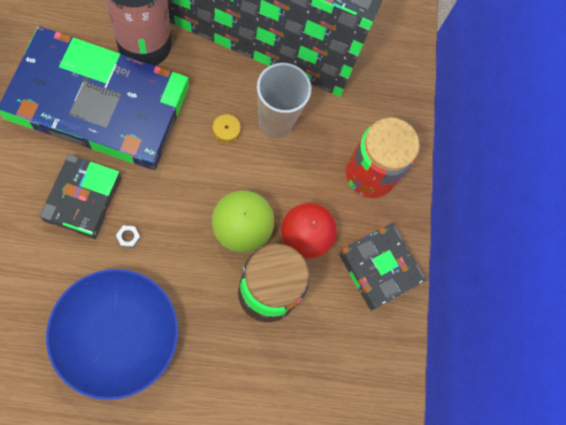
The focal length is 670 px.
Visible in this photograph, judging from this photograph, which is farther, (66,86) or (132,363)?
(66,86)

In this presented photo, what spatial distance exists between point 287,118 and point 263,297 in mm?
242

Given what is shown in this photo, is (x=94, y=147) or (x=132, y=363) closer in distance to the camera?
(x=132, y=363)

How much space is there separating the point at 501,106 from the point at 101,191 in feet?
2.440

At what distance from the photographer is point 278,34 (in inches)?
34.57

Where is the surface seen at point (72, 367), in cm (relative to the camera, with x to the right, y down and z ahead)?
(-25.4, 18.6, 80.7)

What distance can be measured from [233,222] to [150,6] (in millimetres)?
279

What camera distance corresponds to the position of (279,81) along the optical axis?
0.881 meters

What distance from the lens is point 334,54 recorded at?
2.841ft

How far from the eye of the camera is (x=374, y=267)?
2.857ft

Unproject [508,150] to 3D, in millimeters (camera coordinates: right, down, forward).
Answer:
(391, -108, 1164)

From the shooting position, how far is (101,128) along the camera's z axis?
875 mm

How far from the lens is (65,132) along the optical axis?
0.869 m

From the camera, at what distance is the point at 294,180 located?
921 mm

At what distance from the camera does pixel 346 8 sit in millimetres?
775

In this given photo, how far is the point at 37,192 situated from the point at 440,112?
101.6 centimetres

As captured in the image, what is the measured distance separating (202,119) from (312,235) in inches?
9.32

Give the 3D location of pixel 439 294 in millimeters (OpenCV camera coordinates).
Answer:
(335, 176, 1443)

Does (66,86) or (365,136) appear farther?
(66,86)

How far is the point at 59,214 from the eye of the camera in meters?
0.846

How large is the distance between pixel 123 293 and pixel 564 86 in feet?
2.276
